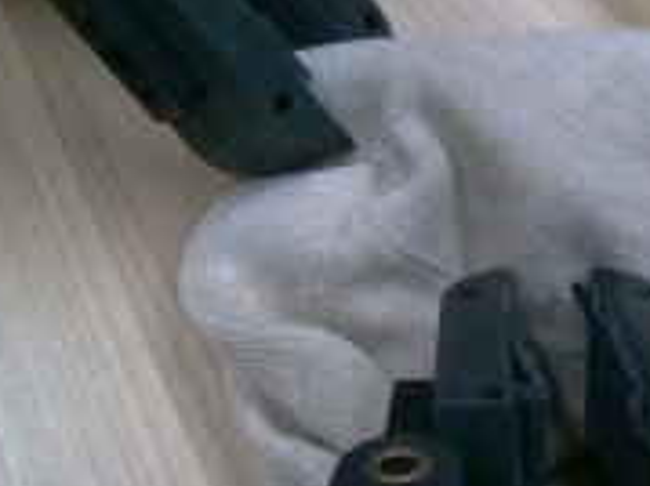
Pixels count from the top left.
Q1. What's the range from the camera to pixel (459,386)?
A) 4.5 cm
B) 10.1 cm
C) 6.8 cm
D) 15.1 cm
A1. C)

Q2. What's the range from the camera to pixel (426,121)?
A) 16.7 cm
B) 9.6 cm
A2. B)

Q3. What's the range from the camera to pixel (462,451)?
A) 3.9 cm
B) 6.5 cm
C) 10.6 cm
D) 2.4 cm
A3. B)

